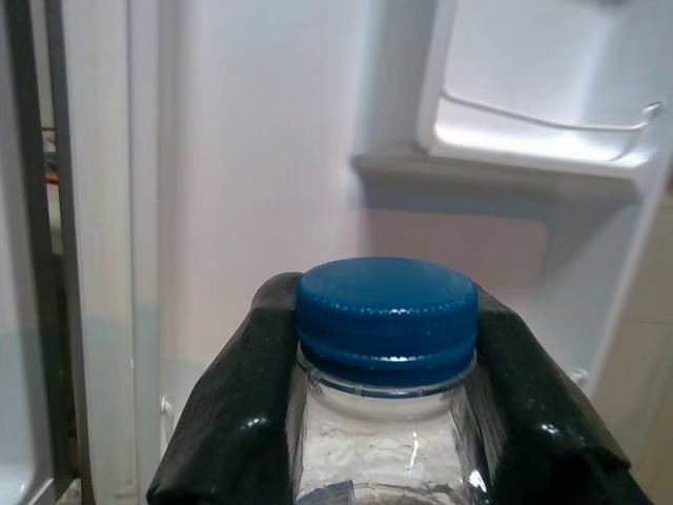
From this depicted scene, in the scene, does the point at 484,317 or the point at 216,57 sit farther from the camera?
the point at 216,57

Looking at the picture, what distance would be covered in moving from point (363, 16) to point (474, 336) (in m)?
0.28

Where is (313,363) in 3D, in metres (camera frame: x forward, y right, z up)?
(0.067, -0.004, -0.018)

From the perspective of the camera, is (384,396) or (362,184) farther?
(362,184)

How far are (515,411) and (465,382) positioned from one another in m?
0.01

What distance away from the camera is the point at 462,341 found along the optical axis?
2.59 inches

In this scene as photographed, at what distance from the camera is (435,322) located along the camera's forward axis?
0.204ft

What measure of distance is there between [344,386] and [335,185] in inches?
10.76

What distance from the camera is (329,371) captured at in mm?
66

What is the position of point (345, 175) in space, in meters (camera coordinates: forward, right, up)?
(0.328, 0.004, 0.058)

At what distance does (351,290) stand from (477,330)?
23 mm

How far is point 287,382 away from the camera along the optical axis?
0.06m

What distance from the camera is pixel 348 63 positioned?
305 millimetres

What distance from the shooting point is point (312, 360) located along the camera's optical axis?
6.7 centimetres

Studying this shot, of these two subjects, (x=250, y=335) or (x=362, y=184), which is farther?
(x=362, y=184)

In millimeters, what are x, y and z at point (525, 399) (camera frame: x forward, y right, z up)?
(59, 26, -21)

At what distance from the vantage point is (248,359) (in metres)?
0.07

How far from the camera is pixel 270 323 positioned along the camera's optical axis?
0.07 m

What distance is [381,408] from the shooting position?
0.216ft
